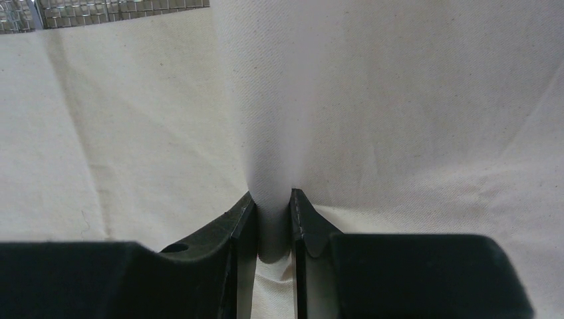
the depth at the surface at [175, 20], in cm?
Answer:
16.2
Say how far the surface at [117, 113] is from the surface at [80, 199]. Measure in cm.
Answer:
10.5
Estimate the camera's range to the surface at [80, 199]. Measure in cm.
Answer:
24.8
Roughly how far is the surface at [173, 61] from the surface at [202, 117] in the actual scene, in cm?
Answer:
3.8
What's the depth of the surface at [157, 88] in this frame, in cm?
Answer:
18.4
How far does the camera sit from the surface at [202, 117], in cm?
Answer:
18.8
